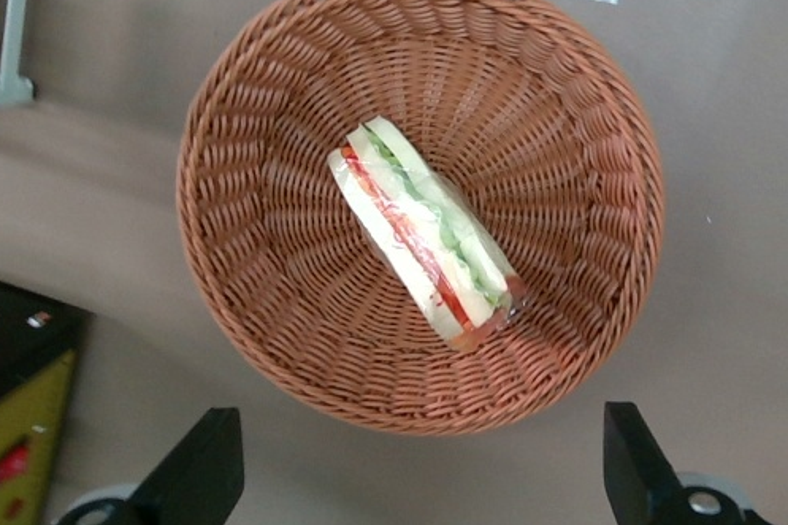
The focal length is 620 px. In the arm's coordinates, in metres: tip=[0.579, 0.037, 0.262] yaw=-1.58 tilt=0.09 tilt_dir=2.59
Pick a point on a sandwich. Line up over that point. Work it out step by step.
Sandwich: at (422, 232)
Where the gripper would land: (456, 202)
Offset right in the picture ~ -0.019 m
Offset up in the picture ~ -0.013 m
Picture right, in the arm's axes = (cos(yaw), sin(yaw)) = (cos(-1.58), sin(-1.58)) = (-0.009, -1.000)
Picture up, in the arm's axes = (-sin(yaw), cos(yaw)) = (1.000, -0.009)
Move = offset right * picture right + offset up * picture up = -0.019 * (-0.009, -1.000) + (-0.013) * (1.000, -0.009) = (-0.013, 0.019) m
New position = tip + move = (0.579, 0.037) + (-0.013, 0.019) = (0.566, 0.056) m
Length of the move = sqrt((-0.013)**2 + 0.019**2) = 0.023 m
Already lined up (within 0.02 m)? 0.023 >= 0.02, so no
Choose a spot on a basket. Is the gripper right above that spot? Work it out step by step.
Basket: at (270, 116)
Where the gripper would land: (456, 202)
Offset right in the picture ~ -0.124 m
Offset up in the picture ~ 0.040 m
Picture right, in the arm's axes = (cos(yaw), sin(yaw)) = (cos(-1.58), sin(-1.58)) = (-0.009, -1.000)
Picture up, in the arm's axes = (-sin(yaw), cos(yaw)) = (1.000, -0.009)
Move = offset right * picture right + offset up * picture up = -0.124 * (-0.009, -1.000) + 0.040 * (1.000, -0.009) = (0.041, 0.124) m
New position = tip + move = (0.579, 0.037) + (0.041, 0.124) = (0.620, 0.161) m
Length of the move = sqrt(0.041**2 + 0.124**2) = 0.131 m
Lined up (within 0.02 m)? 0.131 >= 0.02, so no
